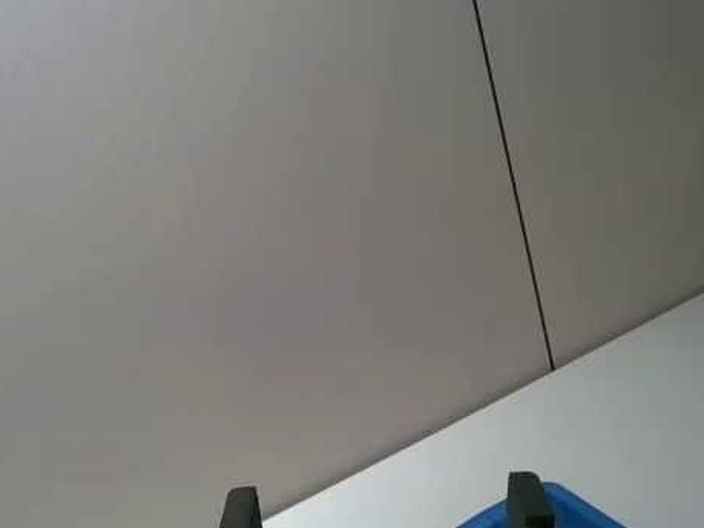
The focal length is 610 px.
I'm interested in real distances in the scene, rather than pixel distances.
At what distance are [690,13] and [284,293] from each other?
0.560m

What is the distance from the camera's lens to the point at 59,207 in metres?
0.468

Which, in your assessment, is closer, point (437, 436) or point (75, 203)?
point (75, 203)

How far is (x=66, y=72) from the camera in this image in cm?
46.1

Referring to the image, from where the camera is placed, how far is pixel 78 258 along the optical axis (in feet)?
1.567

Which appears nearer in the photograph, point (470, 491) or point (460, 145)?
point (470, 491)

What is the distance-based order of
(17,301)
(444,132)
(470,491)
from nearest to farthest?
(17,301), (470,491), (444,132)

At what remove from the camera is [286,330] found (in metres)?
0.553

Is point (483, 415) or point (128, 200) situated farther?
point (483, 415)

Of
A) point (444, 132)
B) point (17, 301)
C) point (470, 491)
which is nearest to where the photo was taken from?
point (17, 301)

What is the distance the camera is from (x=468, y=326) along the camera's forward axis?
63.3 centimetres

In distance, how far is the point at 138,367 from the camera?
0.505m

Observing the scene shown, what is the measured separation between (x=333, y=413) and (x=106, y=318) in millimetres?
228

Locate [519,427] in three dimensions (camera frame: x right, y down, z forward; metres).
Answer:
(0.165, 0.162, 0.589)

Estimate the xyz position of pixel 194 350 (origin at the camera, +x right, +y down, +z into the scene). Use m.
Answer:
(-0.137, 0.076, 0.521)

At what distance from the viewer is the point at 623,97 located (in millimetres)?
673

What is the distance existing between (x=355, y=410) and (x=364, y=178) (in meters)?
0.225

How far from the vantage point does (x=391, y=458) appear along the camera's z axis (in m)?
0.594

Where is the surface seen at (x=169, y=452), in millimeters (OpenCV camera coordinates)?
(-161, 165, 522)

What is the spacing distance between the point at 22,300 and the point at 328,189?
0.882 ft

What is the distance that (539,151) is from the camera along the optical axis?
0.641m

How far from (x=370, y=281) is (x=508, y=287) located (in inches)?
6.44

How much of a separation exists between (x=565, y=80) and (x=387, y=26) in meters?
0.209
